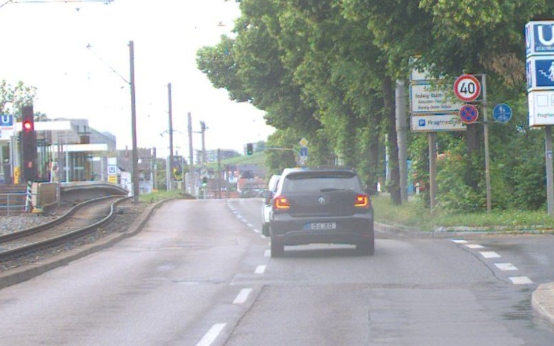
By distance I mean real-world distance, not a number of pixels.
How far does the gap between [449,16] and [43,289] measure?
27426 millimetres

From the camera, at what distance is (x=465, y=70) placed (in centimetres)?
6037

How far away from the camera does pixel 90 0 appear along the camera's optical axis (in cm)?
6349

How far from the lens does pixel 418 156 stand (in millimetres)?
76469

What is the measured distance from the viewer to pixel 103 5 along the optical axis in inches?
2502

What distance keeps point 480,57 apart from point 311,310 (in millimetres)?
30750

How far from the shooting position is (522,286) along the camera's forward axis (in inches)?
1153

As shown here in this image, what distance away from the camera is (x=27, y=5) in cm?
6336

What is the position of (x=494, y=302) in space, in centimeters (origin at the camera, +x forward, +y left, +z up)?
(2661, -245, -144)

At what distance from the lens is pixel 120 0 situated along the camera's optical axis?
6353 centimetres

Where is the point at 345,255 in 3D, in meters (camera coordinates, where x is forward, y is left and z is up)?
(36.77, -1.07, -1.26)

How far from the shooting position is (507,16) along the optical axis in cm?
5152

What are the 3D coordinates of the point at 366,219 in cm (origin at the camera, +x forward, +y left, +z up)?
(3650, -138, -72)

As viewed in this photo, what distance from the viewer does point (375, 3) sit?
2497 inches
